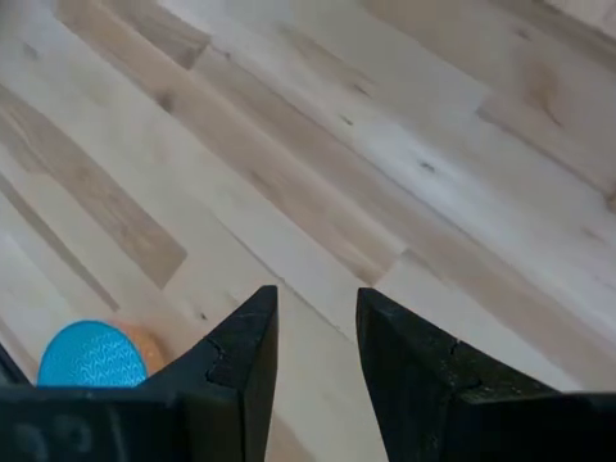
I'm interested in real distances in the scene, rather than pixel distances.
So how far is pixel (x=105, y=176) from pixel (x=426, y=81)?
Roughly 317 millimeters in a straight line.

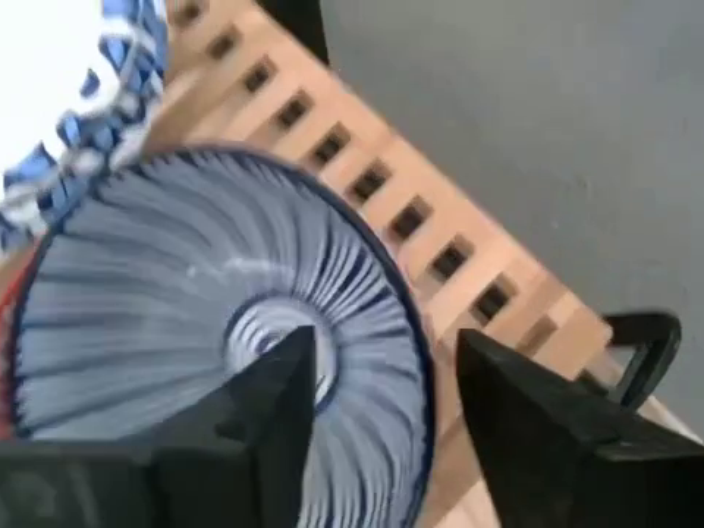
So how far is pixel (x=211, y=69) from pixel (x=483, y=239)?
Roughly 163 millimeters in a straight line.

